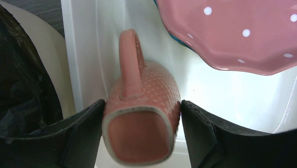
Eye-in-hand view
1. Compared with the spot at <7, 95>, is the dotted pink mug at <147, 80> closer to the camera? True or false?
False.
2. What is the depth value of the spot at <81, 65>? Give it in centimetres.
13.6 cm.
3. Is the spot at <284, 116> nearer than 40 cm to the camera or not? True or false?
True.
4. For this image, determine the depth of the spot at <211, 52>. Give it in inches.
5.4 in.
